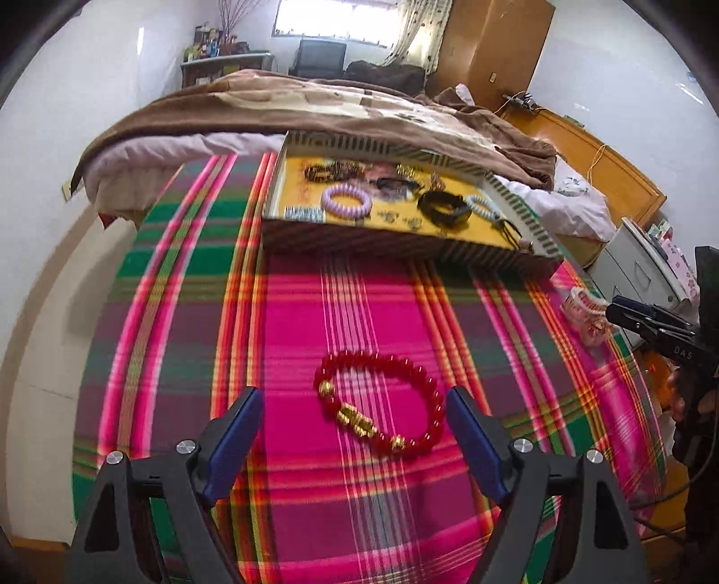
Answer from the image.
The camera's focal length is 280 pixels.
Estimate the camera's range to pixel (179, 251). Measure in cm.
Estimated at 19.4 cm.

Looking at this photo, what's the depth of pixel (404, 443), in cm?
Its depth is about 13.6 cm.

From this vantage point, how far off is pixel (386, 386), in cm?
About 16.2 cm from the camera.

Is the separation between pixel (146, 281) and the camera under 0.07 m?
no

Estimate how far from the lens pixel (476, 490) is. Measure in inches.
5.0 in.

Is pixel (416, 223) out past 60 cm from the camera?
no

